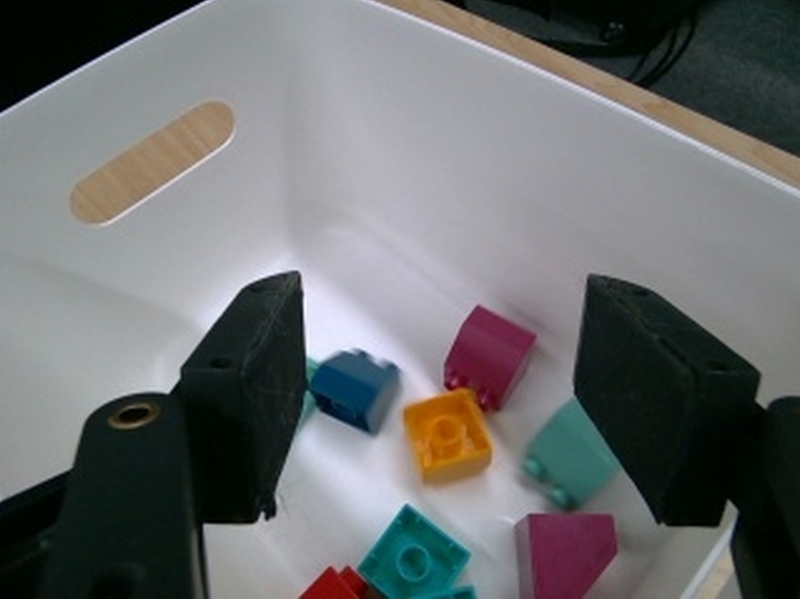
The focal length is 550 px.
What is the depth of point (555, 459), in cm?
23.5
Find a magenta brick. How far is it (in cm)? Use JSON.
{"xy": [490, 352], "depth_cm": 24.5}
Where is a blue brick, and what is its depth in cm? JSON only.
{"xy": [359, 389], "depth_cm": 24.8}
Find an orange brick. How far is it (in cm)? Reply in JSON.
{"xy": [447, 434], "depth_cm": 24.2}
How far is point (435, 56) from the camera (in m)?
0.200
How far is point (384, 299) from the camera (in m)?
0.302
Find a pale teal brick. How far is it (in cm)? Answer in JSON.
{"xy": [570, 457], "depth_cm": 23.2}
